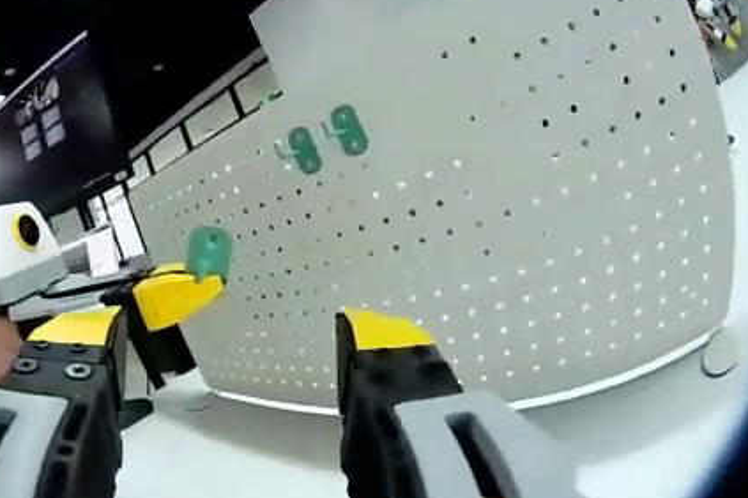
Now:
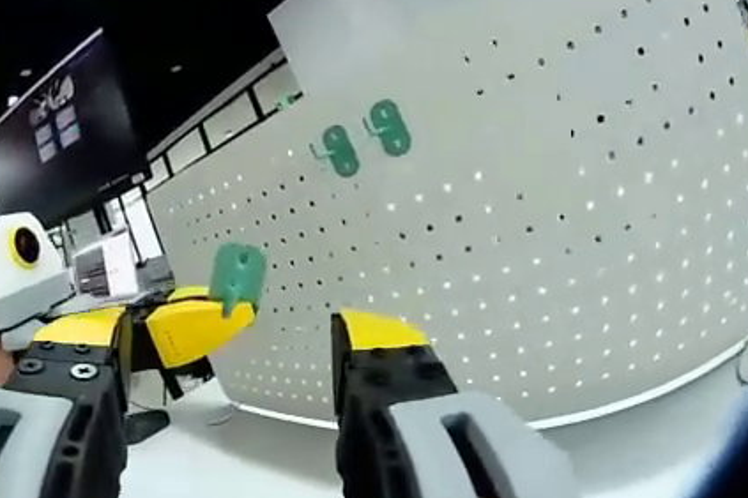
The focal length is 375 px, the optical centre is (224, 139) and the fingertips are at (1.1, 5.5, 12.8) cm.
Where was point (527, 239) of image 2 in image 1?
[478, 231]
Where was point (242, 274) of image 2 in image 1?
[212, 251]
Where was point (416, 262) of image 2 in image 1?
[374, 252]
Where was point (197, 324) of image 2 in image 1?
[175, 295]
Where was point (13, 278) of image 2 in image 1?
[17, 259]
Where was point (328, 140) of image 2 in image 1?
[293, 140]
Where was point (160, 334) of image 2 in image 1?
[145, 303]
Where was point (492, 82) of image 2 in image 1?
[465, 77]
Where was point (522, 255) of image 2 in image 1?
[474, 246]
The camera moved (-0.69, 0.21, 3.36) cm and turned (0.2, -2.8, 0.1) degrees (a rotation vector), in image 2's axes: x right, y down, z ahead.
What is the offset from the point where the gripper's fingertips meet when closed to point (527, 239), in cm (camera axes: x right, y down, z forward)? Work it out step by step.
Match in image 1: (478, 231)
Lens distortion: too large to triangulate
Estimated depth ≈ 19.4 cm
Right of the camera ≈ 21.5 cm
Down from the camera ≈ 7.1 cm
From the fingertips = (right, down, depth) - fingertips = (21.5, 7.1, 19.4) - (1.1, 5.5, 12.8) = (20.4, 1.6, 6.6) cm
Between the fingers? no
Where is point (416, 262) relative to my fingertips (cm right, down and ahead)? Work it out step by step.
Match in image 1: (374, 252)
Lens distortion: too large to triangulate
Estimated depth ≈ 26.5 cm
Right of the camera ≈ 15.6 cm
Down from the camera ≈ 10.0 cm
From the fingertips = (right, down, depth) - fingertips = (15.6, 10.0, 26.5) - (1.1, 5.5, 12.8) = (14.5, 4.5, 13.7) cm
Between the fingers? no
